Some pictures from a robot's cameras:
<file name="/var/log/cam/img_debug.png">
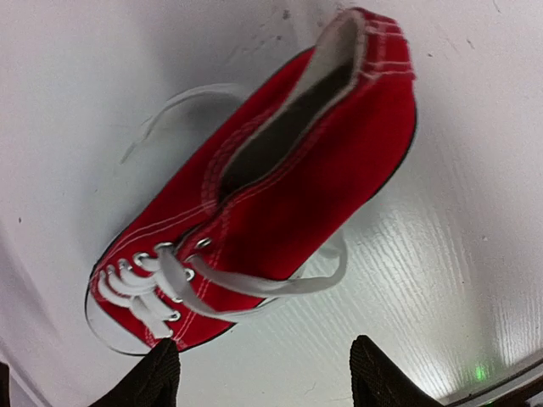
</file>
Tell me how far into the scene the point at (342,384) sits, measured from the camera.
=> 18.9 cm
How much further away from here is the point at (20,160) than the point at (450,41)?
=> 10.3 cm
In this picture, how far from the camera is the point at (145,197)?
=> 18.2 cm
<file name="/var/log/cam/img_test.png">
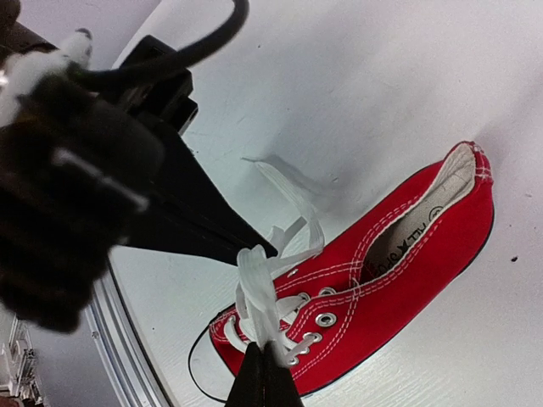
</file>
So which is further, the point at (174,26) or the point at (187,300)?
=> The point at (174,26)
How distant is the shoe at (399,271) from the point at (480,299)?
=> 7.8 cm
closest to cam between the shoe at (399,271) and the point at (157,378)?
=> The shoe at (399,271)
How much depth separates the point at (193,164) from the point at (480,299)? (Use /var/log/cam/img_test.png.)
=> 3.4 cm
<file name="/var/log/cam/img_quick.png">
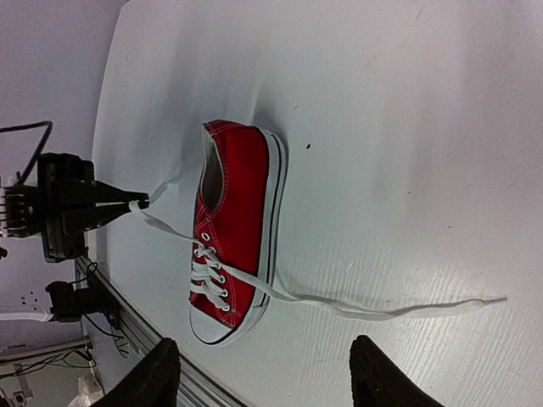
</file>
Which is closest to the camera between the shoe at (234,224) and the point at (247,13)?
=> The shoe at (234,224)
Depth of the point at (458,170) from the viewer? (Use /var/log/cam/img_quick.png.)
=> 18.3 cm
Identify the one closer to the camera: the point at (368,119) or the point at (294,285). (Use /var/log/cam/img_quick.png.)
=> The point at (368,119)
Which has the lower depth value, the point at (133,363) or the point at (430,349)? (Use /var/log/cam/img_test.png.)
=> The point at (430,349)
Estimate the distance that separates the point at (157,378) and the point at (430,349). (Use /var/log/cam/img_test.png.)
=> 28.1 cm
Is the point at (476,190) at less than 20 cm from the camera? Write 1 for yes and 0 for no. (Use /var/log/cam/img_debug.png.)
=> 1
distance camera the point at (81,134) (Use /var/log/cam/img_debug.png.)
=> 18.3 cm
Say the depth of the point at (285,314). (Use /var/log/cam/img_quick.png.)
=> 28.7 cm
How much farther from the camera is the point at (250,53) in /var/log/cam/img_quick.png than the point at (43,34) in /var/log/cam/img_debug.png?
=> 14.1 cm
